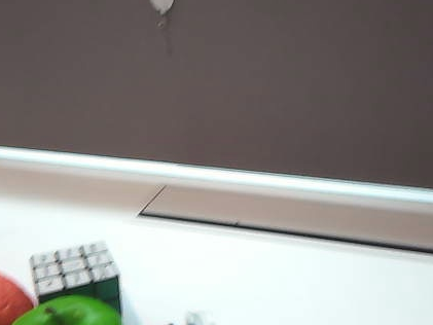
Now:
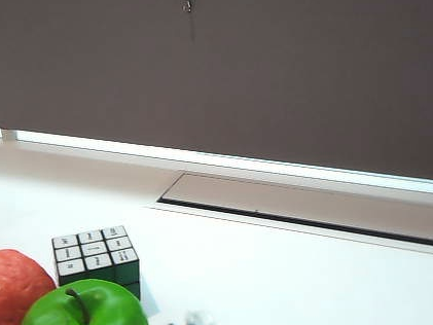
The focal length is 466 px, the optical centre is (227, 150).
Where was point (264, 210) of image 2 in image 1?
[247, 221]
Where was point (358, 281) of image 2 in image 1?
[339, 289]
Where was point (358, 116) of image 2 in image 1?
[336, 126]
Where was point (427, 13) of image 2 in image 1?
[399, 25]
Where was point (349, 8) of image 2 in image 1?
[324, 21]
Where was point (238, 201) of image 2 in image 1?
[219, 212]
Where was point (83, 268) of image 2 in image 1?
[62, 286]
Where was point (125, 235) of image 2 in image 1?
[106, 250]
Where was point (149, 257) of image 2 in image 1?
[131, 271]
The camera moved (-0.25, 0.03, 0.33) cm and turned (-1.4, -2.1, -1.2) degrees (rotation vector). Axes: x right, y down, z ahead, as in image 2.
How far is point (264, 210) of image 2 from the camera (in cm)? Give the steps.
Same point in image 1: (247, 221)
Lens distortion: small
Corrected for the turn = (247, 221) rotated by (1.4, 2.1, 1.2) degrees = (263, 210)
Disparity in x = 263 − 264 = -1 px, too small to triangulate
Depth ≈ 54.6 cm
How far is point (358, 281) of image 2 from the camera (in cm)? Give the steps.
Same point in image 1: (339, 289)
Lens distortion: small
Corrected for the turn = (339, 289) rotated by (1.4, 2.1, 1.2) degrees = (354, 280)
Disparity in x = 354 − 358 = -4 px, too small to triangulate
Depth ≈ 42.3 cm
